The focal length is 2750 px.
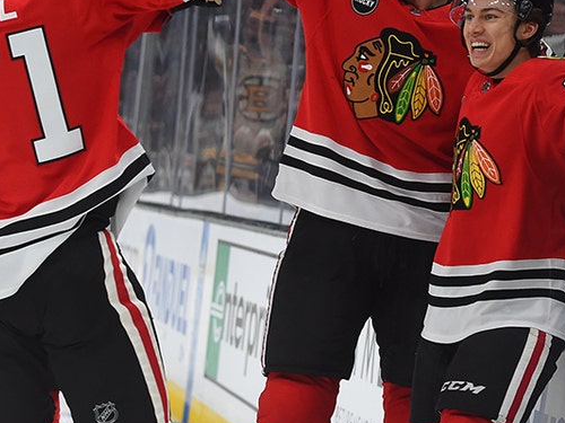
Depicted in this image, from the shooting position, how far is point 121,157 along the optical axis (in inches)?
170

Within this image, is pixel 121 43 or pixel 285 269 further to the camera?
pixel 285 269

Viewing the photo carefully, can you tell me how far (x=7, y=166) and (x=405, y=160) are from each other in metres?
1.42

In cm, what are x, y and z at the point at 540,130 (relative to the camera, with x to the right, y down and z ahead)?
(44, -14, 474)

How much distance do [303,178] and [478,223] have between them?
2.45 ft

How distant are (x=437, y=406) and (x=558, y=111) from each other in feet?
1.84

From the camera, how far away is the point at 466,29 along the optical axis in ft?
16.6

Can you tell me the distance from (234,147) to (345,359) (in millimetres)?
5902

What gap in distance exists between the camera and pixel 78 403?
165 inches

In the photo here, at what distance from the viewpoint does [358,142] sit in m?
5.45

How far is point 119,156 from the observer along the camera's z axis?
4.31 m

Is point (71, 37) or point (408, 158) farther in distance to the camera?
point (408, 158)

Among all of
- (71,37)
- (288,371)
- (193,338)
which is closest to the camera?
(71,37)

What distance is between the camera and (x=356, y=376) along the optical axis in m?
7.30

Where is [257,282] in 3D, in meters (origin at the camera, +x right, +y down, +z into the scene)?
(-0.08, 0.24, 9.16)

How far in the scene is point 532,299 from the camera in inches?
189

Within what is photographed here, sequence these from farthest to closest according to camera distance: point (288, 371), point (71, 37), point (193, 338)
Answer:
point (193, 338)
point (288, 371)
point (71, 37)

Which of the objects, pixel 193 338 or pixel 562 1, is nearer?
pixel 562 1

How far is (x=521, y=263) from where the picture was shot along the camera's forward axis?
479cm

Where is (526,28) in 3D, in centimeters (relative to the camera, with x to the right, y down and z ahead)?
(45, -34, 503)

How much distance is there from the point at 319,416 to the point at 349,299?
0.80ft

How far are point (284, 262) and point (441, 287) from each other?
0.71 metres

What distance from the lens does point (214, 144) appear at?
12.1 m
